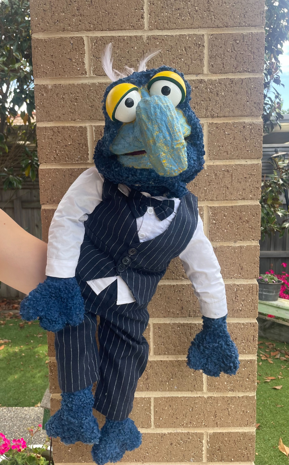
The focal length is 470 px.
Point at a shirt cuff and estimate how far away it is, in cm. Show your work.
Position in the image: (60, 268)
Edges: (46, 267), (75, 269)
Span in pixels = √((75 − 46)² + (269 − 267)²) = 29 px
Actual span ≈ 5.1 cm
Distance from the camera = focal length × actual span ÷ span in pixels = 470 × 5.1 ÷ 29 = 82.7 cm
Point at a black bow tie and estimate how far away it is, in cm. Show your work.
Position in the image: (146, 202)
Edges: (127, 200), (173, 210)
Span in pixels = √((173 − 127)² + (210 − 200)²) = 47 px
Actual span ≈ 8.6 cm
Distance from the camera = focal length × actual span ÷ span in pixels = 470 × 8.6 ÷ 47 = 86.0 cm
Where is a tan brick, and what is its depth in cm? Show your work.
Position in the image: (141, 45)
Edges: (91, 51), (203, 52)
Span in pixels = √((203 − 91)² + (52 − 51)²) = 112 px
Actual span ≈ 23.9 cm
Distance from the camera = focal length × actual span ÷ span in pixels = 470 × 23.9 ÷ 112 = 100.3 cm
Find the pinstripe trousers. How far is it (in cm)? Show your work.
Position in the image: (111, 352)
Edges: (106, 417), (108, 286)
Span in pixels = √((108 − 106)² + (417 − 286)²) = 131 px
Actual span ≈ 24.8 cm
Distance from the camera = focal length × actual span ÷ span in pixels = 470 × 24.8 ÷ 131 = 89.0 cm
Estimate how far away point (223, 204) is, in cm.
105.0
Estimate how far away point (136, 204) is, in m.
0.852
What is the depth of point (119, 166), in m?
0.811
